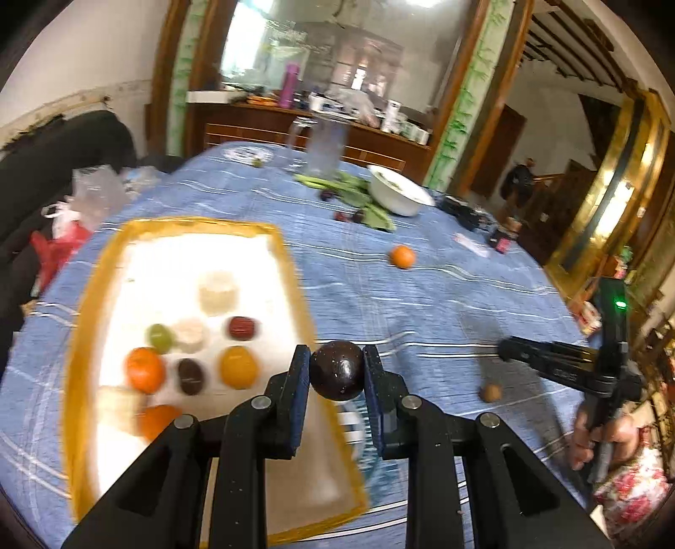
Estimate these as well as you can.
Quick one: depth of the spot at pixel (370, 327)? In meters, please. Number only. 0.265
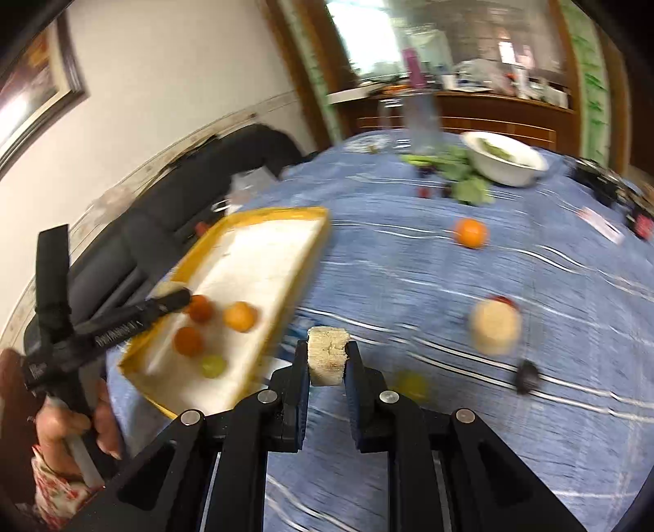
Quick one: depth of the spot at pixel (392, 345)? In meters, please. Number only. 0.200
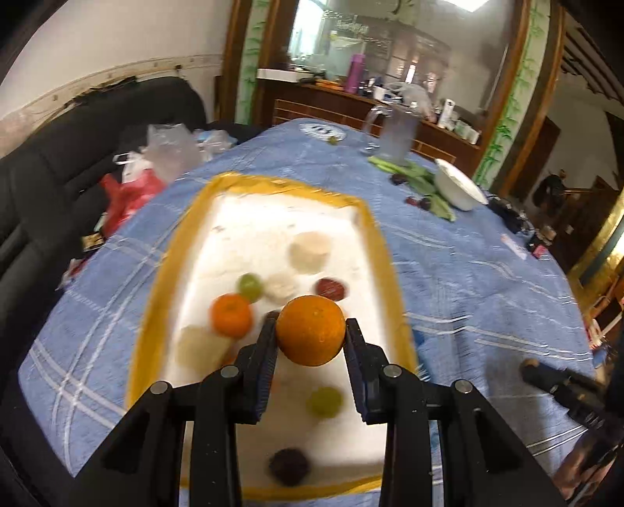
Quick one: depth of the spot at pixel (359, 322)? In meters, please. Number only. 0.214
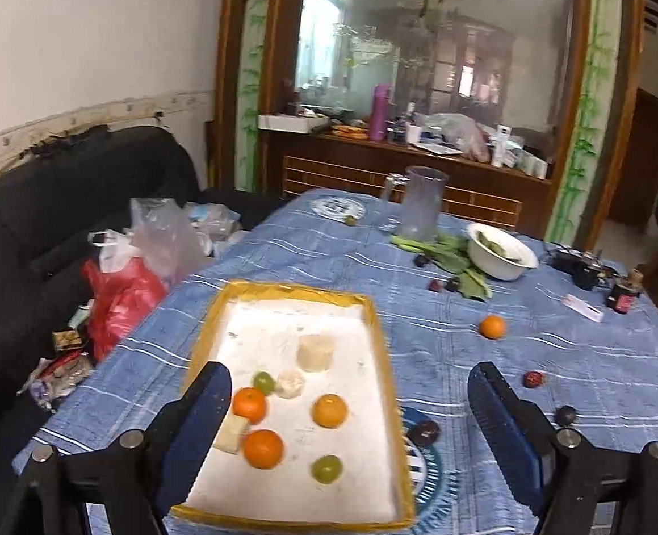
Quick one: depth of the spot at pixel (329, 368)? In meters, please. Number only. 0.383
